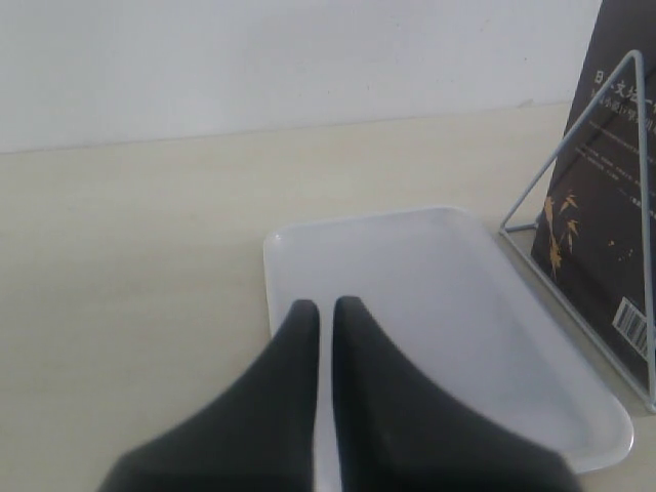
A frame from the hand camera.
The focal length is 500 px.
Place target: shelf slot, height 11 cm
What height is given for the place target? The given height is 11 cm.
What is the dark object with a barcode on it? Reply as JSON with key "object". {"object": "book"}
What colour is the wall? The wall is white.
What is the Euclidean distance between the black book cover at pixel 605,205 and the point at 269,374? The distance is about 12.7in.
Can you tell if the black book cover at pixel 605,205 is closer to the camera than the tray at pixel 431,297? Yes.
What is the depth value of the point at 600,163? Around 13.4in.
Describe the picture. Dark gripper fingers reach over a shallow pale tray on a light wooden table, with a dark book in a wire stand on the right and a white wall behind.
